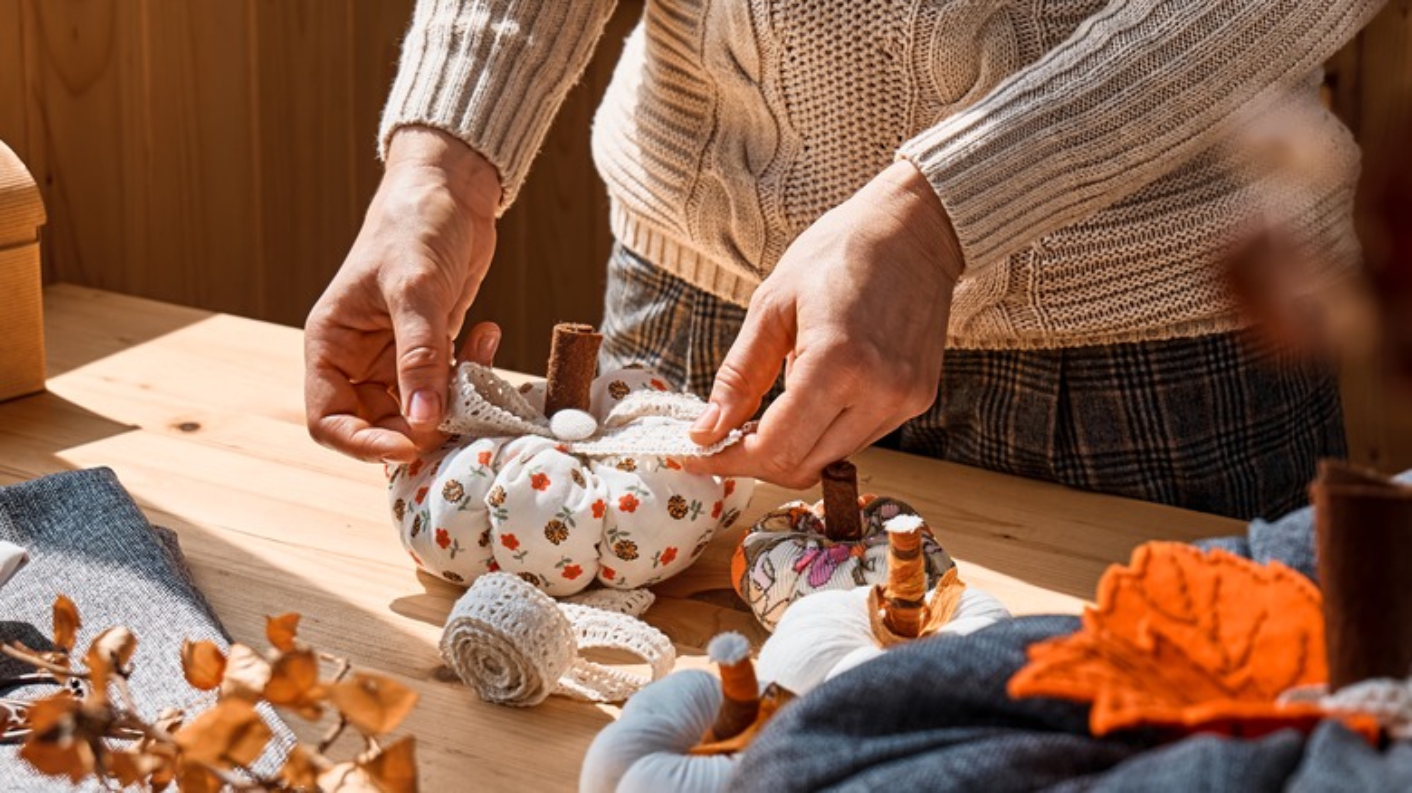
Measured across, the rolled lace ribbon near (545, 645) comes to 1.9 inches.
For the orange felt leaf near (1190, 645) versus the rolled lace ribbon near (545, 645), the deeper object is the rolled lace ribbon.
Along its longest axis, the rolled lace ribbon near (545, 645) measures 4.2 inches.
